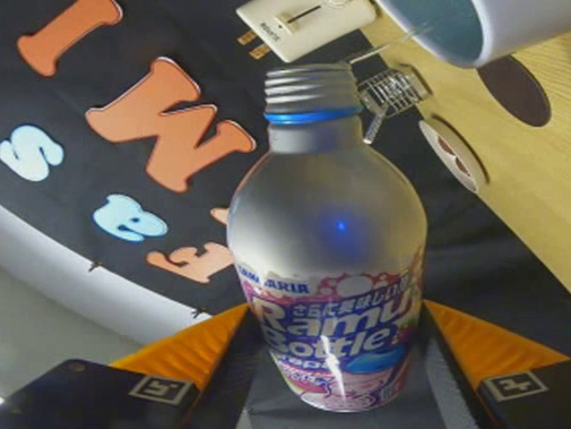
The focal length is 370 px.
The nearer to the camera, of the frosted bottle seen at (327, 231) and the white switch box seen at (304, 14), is the frosted bottle.
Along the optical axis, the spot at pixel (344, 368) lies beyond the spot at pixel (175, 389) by 4.2 cm.
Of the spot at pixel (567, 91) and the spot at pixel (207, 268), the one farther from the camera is the spot at pixel (207, 268).
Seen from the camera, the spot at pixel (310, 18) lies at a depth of 42.0 cm.
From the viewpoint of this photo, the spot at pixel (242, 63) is 79.1 cm away.
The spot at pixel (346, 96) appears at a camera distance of 10.0 cm.
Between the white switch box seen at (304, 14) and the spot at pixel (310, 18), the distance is 1.1 cm.
